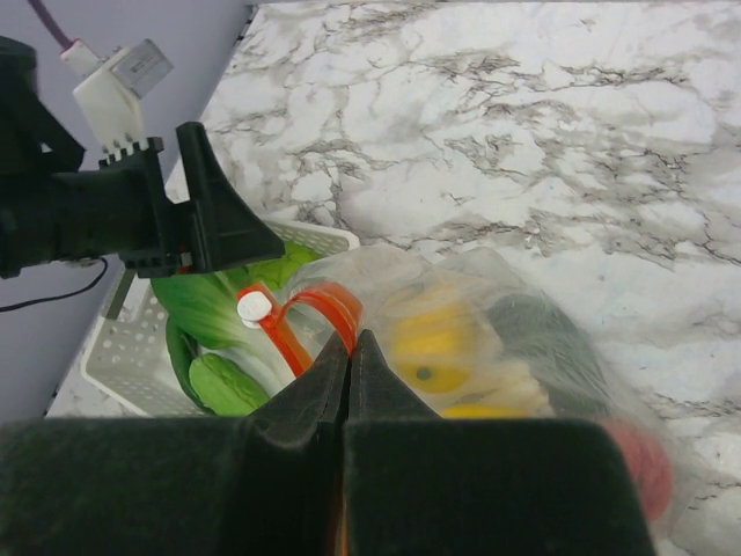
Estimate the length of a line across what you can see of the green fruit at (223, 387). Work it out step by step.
Actual span ≈ 4.4 cm
Edge pixels: (208, 405), (239, 369)
Span in pixels = √((239 − 208)² + (405 − 369)²) = 48 px
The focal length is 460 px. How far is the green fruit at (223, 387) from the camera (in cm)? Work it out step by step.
Distance from the camera = focal length × actual span ÷ span in pixels = 460 × 4.4 ÷ 48 = 42.2 cm
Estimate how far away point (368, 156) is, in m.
0.49
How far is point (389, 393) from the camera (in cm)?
9.1
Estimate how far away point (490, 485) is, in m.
0.03
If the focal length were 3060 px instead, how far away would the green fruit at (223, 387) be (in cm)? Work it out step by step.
Distance from the camera = focal length × actual span ÷ span in pixels = 3060 × 4.4 ÷ 48 = 280.5 cm
